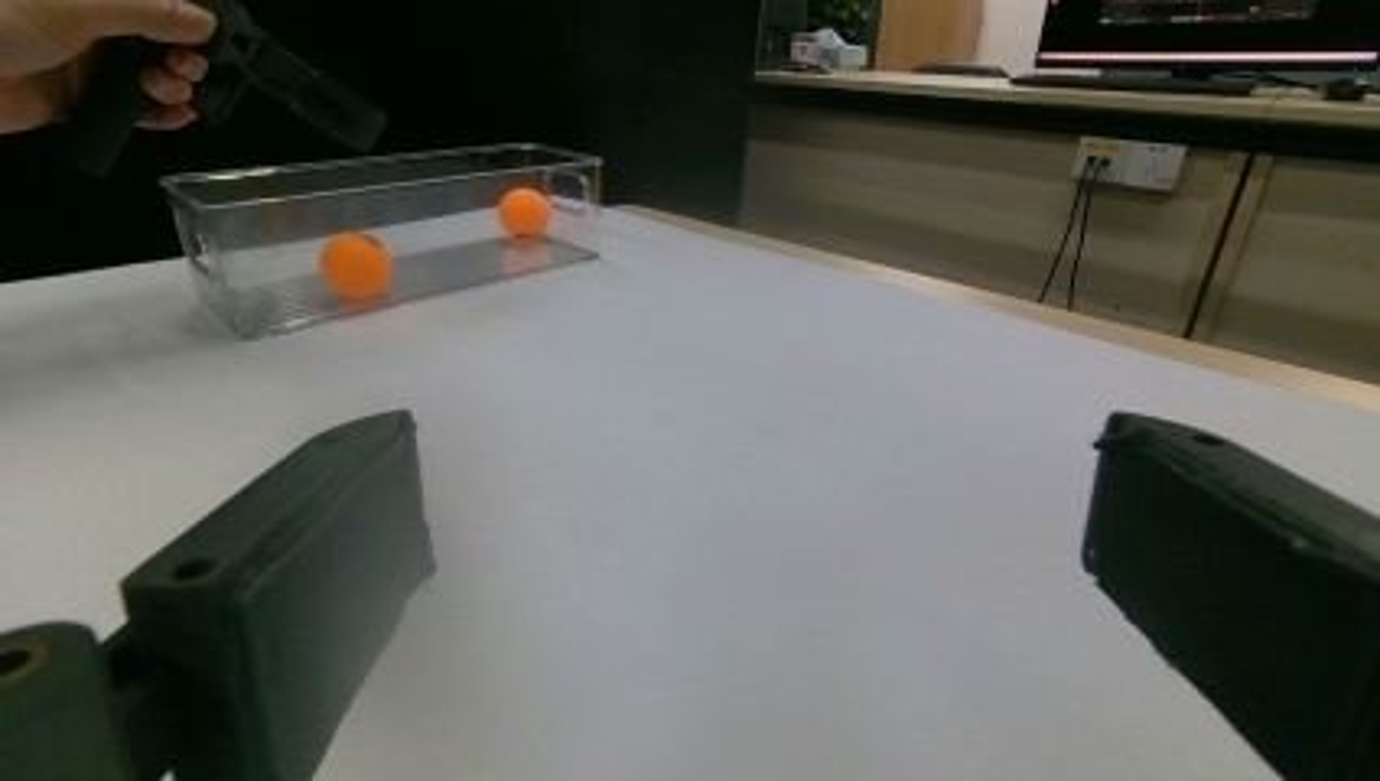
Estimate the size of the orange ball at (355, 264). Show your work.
Actual span ≈ 4.2 cm
Endpoints: (330, 239), (383, 292)
Span in the image = √((383 − 330)² + (292 − 239)²) = 75 px
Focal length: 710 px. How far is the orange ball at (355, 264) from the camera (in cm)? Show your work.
Depth = focal length × actual span ÷ span in the image = 710 × 4.2 ÷ 75 = 39.8 cm
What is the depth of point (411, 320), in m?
0.413
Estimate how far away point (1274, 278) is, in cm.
122.6
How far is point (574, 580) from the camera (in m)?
0.221
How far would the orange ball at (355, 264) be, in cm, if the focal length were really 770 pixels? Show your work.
Depth = focal length × actual span ÷ span in the image = 770 × 4.2 ÷ 75 = 43.1 cm
